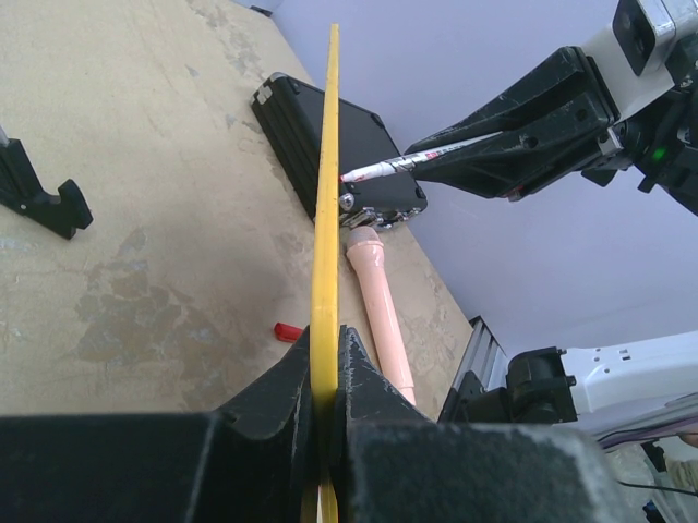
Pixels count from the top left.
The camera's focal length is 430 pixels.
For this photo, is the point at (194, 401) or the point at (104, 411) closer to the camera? the point at (104, 411)
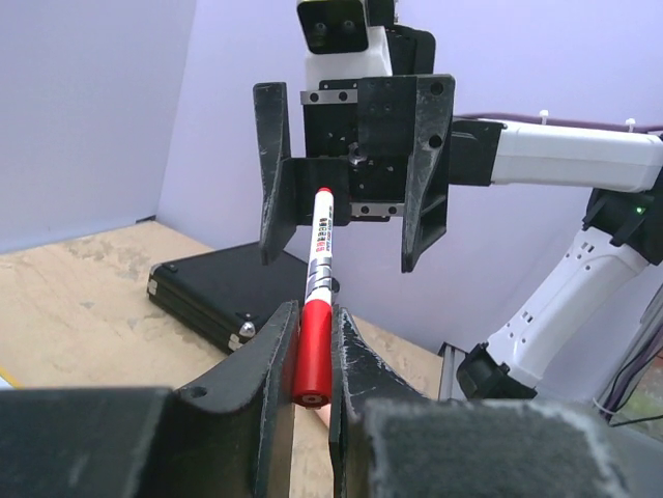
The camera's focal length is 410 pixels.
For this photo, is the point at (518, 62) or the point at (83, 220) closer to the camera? the point at (518, 62)
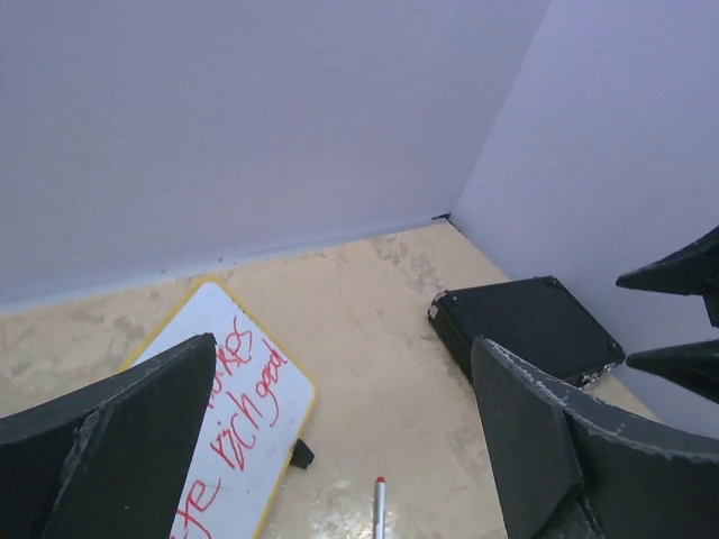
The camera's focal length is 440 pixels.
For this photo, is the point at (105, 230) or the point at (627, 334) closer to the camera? the point at (105, 230)
